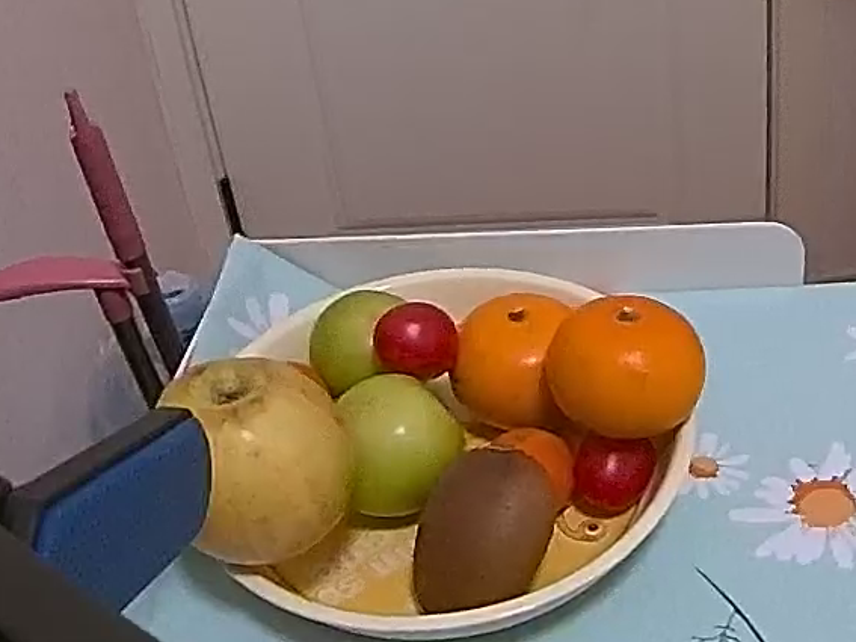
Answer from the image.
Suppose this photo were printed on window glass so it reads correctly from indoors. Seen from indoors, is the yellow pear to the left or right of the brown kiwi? left
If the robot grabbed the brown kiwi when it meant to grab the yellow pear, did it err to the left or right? right
